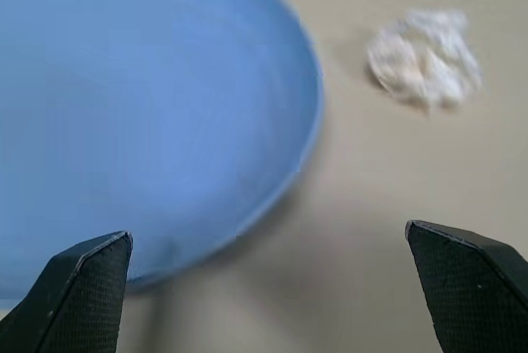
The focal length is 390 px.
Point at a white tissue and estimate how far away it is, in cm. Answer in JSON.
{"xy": [422, 61], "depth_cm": 18.5}
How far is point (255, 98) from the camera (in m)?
0.172
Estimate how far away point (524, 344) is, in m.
0.063
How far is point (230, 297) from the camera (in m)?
0.124
